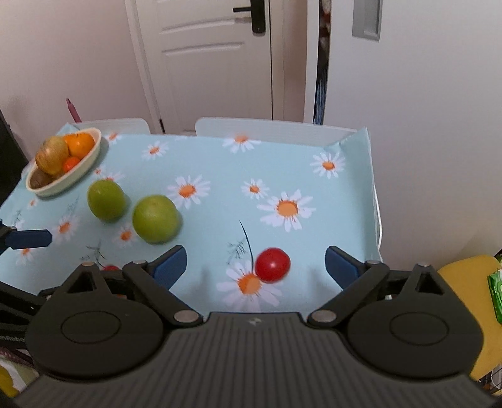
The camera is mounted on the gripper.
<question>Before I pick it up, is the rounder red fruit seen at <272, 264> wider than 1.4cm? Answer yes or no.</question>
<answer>Yes.</answer>
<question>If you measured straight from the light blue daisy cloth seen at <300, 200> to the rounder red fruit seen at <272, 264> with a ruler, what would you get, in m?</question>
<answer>Around 0.108m.</answer>
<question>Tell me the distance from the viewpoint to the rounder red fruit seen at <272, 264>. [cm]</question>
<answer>That's 20.3cm.</answer>
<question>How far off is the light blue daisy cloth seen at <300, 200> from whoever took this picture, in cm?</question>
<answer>Somewhere near 28.6cm.</answer>
